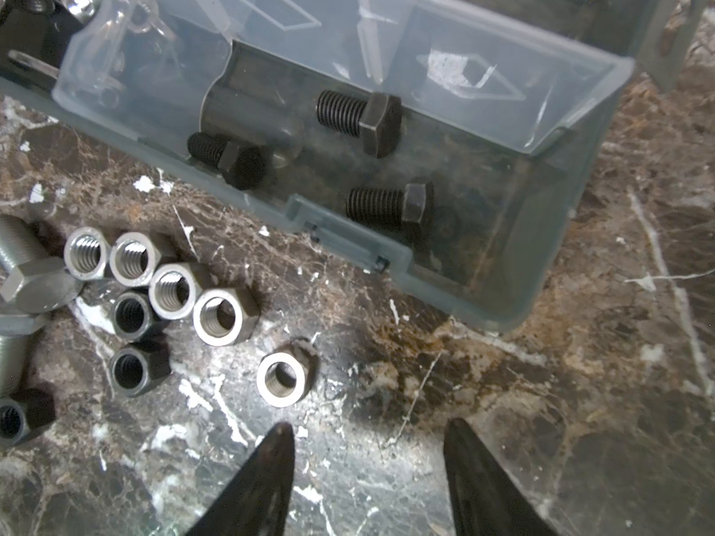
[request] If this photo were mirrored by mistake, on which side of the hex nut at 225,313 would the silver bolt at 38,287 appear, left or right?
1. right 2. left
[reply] 1
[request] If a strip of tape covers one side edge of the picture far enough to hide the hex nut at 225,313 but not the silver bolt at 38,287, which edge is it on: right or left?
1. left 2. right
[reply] 2
